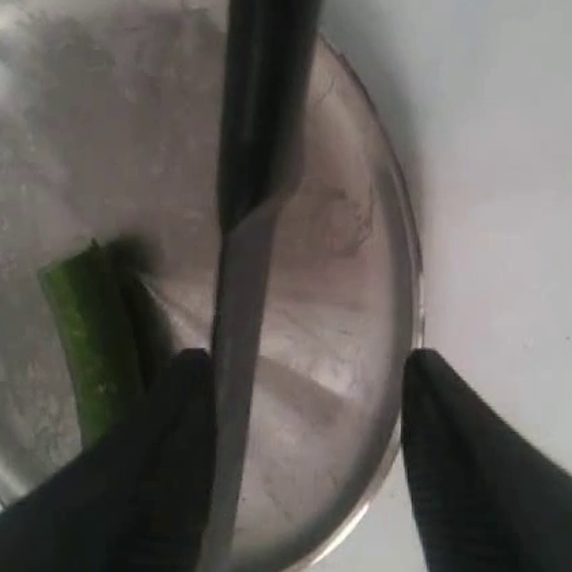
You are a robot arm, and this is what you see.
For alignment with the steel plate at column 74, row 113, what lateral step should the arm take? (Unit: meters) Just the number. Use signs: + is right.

-0.101

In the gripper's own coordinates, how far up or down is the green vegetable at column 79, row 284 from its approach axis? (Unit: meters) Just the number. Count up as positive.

-0.045

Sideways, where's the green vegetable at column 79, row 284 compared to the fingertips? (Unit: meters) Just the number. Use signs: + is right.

-0.088

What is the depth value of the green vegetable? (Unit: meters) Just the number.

0.264

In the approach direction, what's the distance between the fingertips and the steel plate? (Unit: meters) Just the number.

0.190

